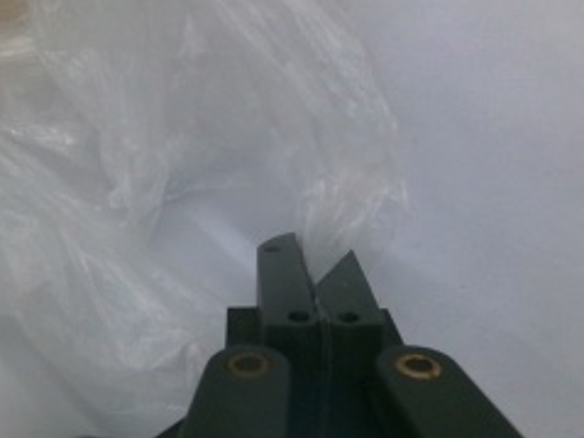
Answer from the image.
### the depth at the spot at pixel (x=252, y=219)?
12.3 cm

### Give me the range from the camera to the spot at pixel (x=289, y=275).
9.3 cm

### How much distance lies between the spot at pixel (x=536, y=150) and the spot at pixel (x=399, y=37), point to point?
5.1 cm

